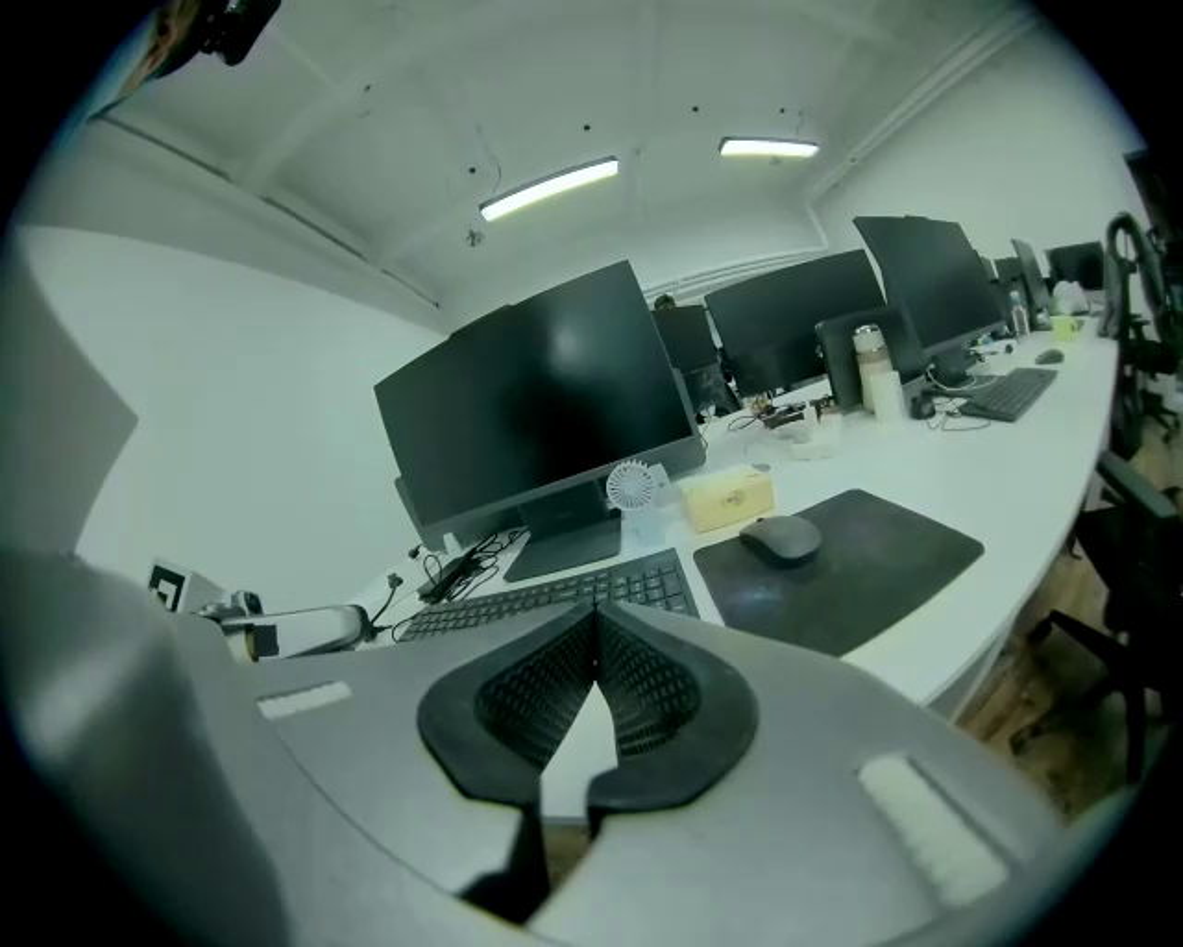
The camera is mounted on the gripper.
the small fan est. width = 6.9 centimeters.
estimated depth of the small fan = 38.2 centimeters.
the keyboard located at (655,579) depth (from camera) = 29.5 centimeters.
camera depth of the yellow box located at (736,494) = 35.8 centimeters.
